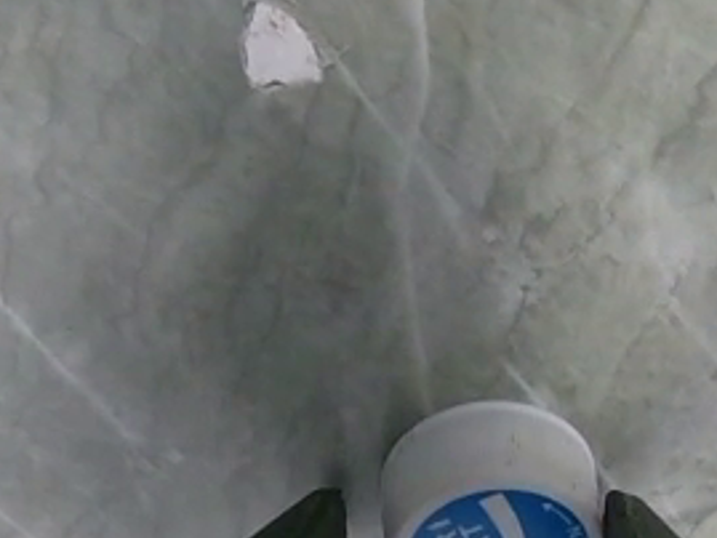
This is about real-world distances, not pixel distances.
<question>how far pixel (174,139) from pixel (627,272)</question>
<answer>0.056m</answer>
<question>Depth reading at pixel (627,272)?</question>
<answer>0.130m</answer>
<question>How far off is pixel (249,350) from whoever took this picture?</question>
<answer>0.137m</answer>
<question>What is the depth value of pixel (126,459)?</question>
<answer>0.146m</answer>
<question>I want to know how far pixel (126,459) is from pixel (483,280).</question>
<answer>0.055m</answer>
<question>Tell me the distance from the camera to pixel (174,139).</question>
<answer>0.124m</answer>
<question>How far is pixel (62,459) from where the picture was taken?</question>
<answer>0.146m</answer>
